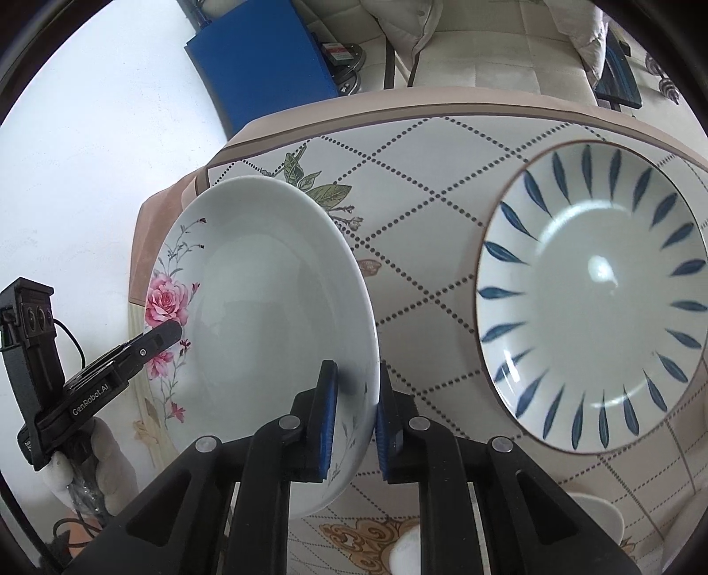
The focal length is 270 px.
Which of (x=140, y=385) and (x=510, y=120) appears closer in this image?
(x=510, y=120)

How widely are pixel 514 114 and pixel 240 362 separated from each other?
25.3cm

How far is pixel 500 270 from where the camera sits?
0.443ft

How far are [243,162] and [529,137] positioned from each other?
0.900 ft

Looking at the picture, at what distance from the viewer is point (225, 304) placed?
0.539 ft

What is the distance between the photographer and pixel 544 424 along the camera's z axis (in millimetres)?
116

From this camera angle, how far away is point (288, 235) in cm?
13.3

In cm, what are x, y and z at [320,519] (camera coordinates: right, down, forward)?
(-3.5, 24.6, 23.1)

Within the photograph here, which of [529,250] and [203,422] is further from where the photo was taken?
[203,422]

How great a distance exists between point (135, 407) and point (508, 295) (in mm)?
785

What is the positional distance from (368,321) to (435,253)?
9.8 centimetres

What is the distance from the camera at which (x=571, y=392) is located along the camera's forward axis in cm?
12.4

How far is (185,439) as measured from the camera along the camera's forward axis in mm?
160

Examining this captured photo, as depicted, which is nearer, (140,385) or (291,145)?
(291,145)

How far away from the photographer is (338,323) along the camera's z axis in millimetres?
123

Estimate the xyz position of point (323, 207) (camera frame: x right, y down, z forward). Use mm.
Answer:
(-22, -75, 210)

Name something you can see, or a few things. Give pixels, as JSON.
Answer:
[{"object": "blue-leaf plate", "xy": [593, 301]}]

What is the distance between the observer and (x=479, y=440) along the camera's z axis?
0.512ft
